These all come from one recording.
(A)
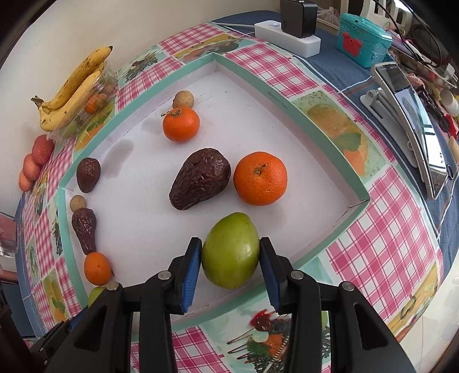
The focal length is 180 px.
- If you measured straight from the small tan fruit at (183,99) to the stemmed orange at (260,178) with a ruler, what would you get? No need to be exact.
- ~12 centimeters
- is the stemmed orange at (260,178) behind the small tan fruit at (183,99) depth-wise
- nope
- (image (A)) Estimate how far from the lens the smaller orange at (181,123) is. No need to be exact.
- ~14 centimeters
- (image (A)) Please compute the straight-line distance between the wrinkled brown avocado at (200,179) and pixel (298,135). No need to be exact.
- ~9 centimeters
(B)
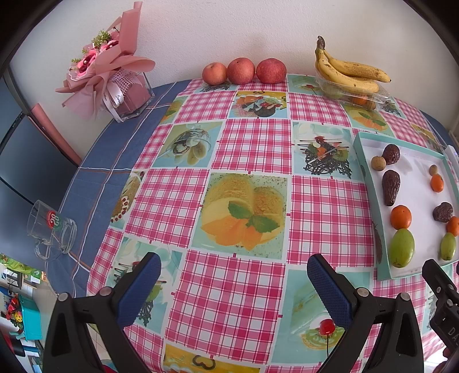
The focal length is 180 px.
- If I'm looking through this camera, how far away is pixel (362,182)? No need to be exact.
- ~21 centimeters
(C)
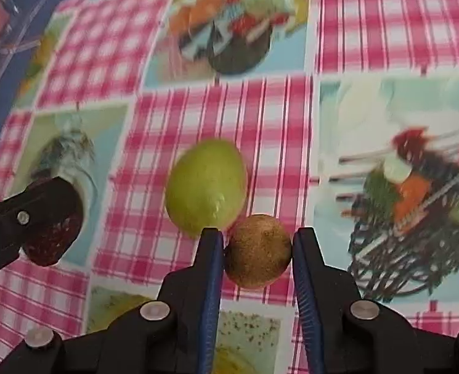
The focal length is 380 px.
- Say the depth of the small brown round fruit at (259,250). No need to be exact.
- ~12 centimeters
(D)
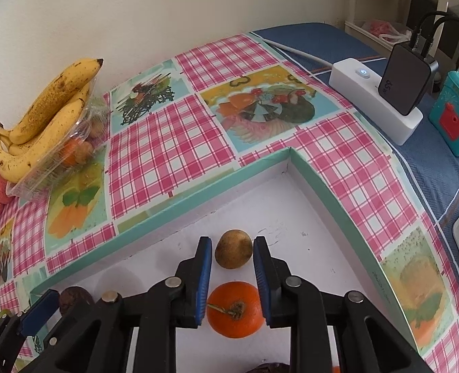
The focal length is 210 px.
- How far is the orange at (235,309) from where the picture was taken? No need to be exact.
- ~10 centimeters
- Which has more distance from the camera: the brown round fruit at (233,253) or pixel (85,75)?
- pixel (85,75)
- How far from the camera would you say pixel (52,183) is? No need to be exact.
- ~21 centimeters
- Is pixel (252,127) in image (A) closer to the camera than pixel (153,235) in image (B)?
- yep
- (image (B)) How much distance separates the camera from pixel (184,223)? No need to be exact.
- ~23 centimeters
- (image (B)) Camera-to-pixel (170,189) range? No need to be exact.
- ~26 centimeters
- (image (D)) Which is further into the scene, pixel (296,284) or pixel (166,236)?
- pixel (166,236)
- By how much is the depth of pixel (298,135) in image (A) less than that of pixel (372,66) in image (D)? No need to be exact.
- 8 centimeters
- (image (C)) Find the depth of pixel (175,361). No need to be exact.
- ~7 centimeters
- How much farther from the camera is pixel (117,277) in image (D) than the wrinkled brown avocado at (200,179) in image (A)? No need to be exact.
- 2 centimeters
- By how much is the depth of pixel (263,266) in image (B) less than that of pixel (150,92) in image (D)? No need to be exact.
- 6 centimeters
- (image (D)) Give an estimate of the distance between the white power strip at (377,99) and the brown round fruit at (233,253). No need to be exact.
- ~20 centimeters
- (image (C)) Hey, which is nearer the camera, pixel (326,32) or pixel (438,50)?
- pixel (438,50)
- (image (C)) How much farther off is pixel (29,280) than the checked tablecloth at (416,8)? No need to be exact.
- ~5 centimeters
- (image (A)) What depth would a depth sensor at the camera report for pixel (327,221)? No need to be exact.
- ~12 centimeters
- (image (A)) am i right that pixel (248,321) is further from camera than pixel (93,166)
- nope
